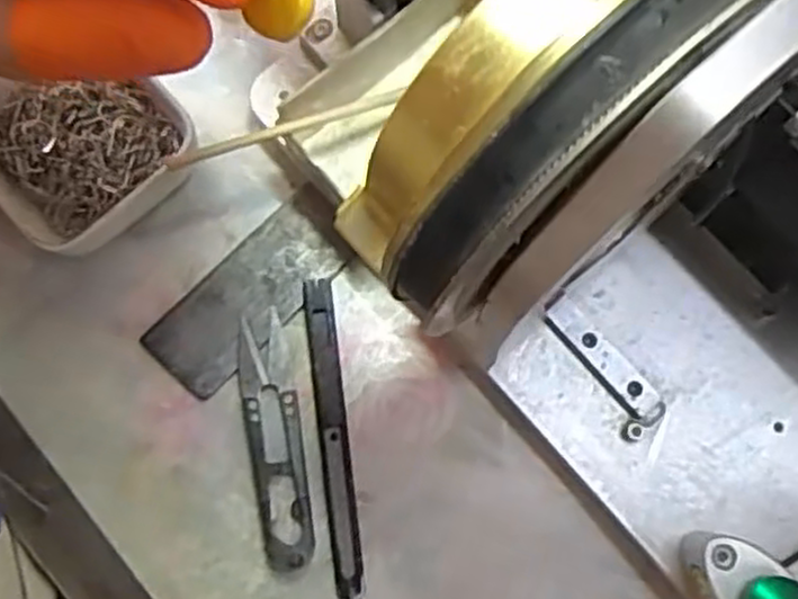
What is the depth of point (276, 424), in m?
0.336
